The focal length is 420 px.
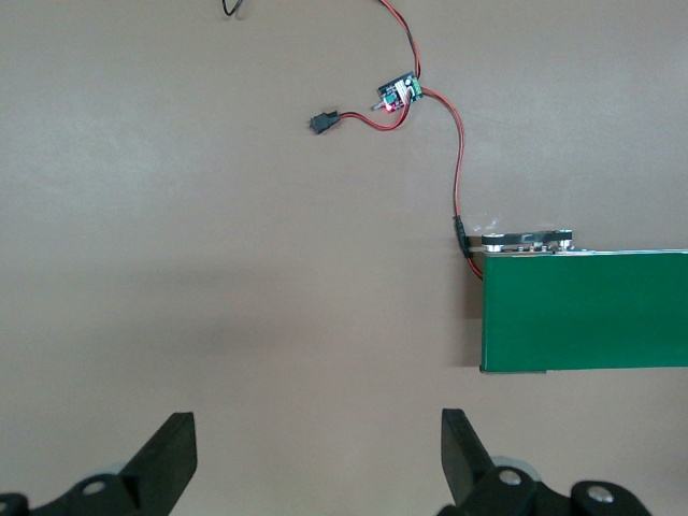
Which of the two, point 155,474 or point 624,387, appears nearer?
point 155,474

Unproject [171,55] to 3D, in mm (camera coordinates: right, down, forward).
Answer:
(-229, -271, 539)

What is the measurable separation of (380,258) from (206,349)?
0.285 meters

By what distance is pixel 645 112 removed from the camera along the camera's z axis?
53.8 centimetres

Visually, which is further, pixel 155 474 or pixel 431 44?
pixel 431 44

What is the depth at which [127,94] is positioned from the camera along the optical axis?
54.8cm

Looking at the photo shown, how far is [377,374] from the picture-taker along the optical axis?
1.993 feet

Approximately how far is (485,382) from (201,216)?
0.469 m

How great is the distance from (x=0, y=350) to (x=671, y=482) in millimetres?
1022

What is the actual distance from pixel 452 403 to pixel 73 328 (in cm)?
56.6

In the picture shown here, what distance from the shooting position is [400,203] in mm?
565

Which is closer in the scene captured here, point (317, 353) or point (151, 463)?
point (151, 463)

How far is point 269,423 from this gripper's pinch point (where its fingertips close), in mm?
505

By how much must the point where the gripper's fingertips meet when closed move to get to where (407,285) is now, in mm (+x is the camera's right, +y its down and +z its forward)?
(95, -31, 420)

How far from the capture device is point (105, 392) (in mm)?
621

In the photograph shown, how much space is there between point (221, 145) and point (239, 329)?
25.7cm

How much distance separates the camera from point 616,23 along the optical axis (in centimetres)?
52.0

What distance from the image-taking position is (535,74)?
0.533 meters

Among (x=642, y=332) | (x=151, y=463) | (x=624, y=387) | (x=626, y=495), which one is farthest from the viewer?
(x=624, y=387)

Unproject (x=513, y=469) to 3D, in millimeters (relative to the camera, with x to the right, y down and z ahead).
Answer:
(44, 55, 110)

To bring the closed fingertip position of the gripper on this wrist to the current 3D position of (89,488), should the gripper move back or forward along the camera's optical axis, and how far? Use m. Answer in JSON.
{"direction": "back", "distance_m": 0.062}

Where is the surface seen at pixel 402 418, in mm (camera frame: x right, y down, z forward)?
(82, 232, 619)

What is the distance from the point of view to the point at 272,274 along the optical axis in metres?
0.586

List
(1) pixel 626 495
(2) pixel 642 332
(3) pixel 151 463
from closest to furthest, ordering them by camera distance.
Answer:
(1) pixel 626 495
(3) pixel 151 463
(2) pixel 642 332

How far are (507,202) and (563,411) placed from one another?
1.055 ft

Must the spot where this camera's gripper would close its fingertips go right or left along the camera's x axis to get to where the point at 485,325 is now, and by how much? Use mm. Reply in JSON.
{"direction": "right", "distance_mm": 184}

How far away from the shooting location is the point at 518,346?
52.1cm
